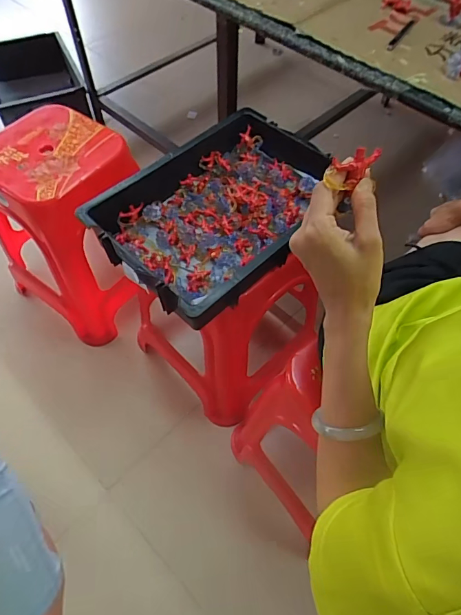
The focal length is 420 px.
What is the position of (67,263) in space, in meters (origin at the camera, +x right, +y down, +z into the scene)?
(-0.408, -0.111, 1.045)

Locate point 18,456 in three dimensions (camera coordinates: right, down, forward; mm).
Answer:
(-546, 383, 1077)

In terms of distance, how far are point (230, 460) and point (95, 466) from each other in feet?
1.164

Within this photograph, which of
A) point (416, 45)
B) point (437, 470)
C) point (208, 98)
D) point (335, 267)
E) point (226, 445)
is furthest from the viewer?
point (208, 98)

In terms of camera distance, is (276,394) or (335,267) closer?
(335,267)

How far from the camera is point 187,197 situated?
33.92 inches

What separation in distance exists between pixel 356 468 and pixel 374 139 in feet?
5.989

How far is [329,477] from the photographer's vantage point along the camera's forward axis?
1.201 ft

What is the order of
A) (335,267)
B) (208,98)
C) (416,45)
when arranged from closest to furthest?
(335,267), (416,45), (208,98)

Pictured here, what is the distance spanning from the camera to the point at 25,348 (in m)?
1.237

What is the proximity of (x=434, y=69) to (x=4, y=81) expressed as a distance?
193.8cm

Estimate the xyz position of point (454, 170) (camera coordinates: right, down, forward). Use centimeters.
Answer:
(92.0, -56.1, 171.9)

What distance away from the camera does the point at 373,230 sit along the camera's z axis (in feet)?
1.117

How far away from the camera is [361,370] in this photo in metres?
0.366

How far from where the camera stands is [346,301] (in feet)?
1.153

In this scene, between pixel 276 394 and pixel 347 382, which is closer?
pixel 347 382

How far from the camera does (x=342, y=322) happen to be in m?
0.359

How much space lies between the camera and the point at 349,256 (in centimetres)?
34.0

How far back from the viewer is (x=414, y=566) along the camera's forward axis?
0.169 m

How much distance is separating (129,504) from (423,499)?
3.297ft

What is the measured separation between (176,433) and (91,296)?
44.3 centimetres

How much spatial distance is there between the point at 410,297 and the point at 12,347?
1.135 m

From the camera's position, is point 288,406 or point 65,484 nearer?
point 288,406
